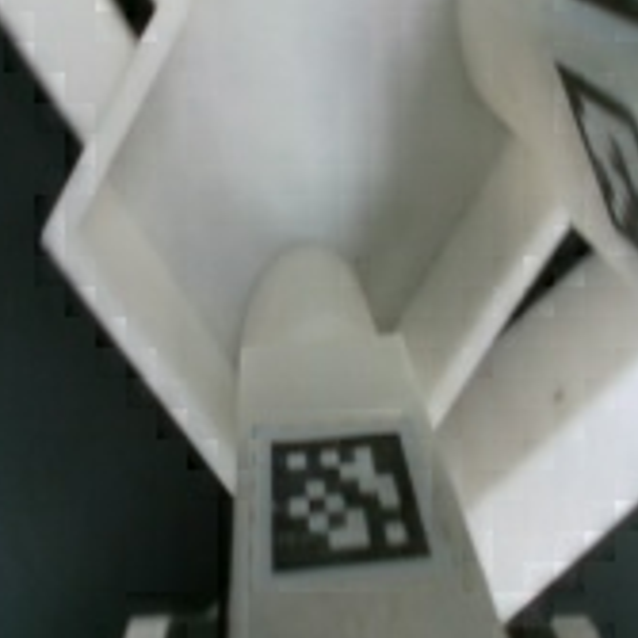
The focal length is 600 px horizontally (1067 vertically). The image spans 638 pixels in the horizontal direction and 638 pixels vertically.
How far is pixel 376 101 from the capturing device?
0.137 m

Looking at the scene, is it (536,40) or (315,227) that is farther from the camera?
(315,227)

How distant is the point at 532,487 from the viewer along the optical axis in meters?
0.134

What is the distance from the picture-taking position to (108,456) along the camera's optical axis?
14.8 centimetres

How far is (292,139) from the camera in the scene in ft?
0.449

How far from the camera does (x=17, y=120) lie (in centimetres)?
12.9

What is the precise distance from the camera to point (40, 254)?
0.135 meters

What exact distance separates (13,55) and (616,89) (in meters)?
0.113

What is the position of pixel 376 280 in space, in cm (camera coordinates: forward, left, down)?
(14.7, -1.4, -0.5)

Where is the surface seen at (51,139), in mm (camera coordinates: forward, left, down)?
(131, 58, -22)

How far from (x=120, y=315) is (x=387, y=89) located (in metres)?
0.065

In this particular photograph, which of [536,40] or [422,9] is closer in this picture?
[536,40]

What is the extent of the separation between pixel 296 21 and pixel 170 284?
0.143 ft

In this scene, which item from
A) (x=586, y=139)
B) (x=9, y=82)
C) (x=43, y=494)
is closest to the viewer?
(x=586, y=139)

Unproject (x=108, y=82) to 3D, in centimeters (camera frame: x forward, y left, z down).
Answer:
(11.0, 3.8, -2.4)

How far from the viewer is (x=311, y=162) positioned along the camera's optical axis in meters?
0.138

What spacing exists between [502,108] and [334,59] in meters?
0.036

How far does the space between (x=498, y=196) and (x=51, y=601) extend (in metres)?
0.124

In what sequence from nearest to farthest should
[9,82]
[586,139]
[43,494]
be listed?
[586,139]
[9,82]
[43,494]

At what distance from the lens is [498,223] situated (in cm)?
13.4

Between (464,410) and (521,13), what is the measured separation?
60 millimetres

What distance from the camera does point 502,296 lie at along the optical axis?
12.3 centimetres

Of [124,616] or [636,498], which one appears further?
[124,616]
